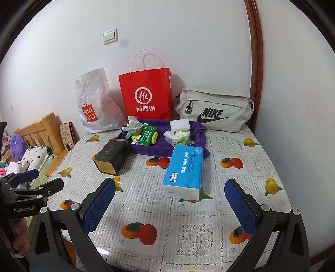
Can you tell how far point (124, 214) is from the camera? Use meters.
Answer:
Roughly 0.275 m
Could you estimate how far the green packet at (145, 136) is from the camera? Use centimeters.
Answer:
Roughly 50.8 cm
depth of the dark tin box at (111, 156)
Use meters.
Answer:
Roughly 0.369 m
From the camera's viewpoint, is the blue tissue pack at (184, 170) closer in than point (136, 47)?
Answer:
Yes
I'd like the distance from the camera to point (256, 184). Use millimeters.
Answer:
Roughly 309 mm
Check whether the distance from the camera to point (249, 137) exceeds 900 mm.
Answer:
No
